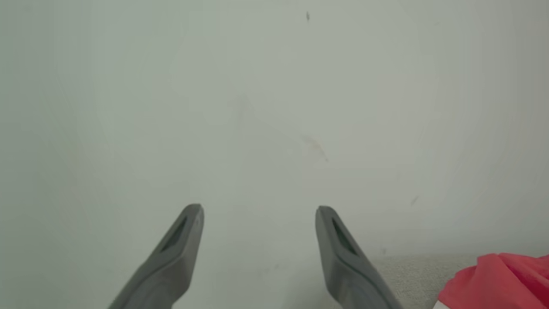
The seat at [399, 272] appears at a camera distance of 290 mm.
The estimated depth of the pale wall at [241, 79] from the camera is 388 mm.
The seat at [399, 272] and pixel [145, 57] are 397 mm apart.
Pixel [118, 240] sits 455 mm from the camera.
